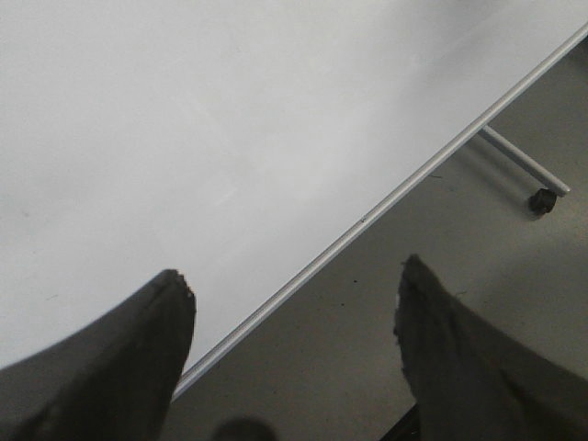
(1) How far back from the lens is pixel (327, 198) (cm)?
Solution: 46.1
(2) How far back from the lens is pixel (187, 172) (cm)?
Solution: 36.4
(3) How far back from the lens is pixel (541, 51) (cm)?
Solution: 56.8
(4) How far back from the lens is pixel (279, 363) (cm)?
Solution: 108.1
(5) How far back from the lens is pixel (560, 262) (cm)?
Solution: 115.4
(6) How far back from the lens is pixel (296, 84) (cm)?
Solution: 39.1
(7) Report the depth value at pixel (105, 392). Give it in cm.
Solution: 7.5
